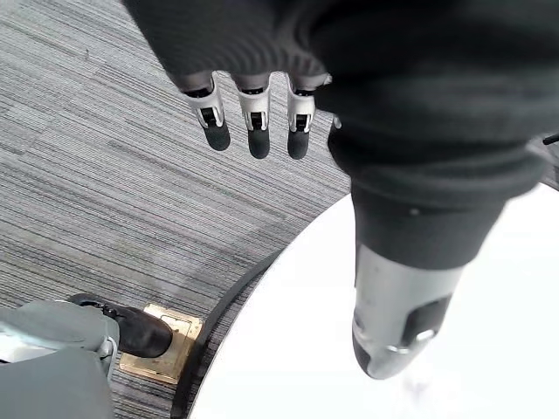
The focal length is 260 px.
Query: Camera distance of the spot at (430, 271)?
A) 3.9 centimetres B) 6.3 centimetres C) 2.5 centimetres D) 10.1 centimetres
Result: B)
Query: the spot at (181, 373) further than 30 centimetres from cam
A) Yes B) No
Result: A)
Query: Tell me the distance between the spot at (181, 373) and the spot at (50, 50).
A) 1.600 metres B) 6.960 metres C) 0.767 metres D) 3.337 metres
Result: C)
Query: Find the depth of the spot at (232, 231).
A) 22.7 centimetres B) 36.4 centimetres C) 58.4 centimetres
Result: C)
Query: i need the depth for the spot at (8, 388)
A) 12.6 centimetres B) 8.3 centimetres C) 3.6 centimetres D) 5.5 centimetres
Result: A)
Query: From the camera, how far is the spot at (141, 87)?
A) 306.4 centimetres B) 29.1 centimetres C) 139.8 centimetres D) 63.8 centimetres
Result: D)
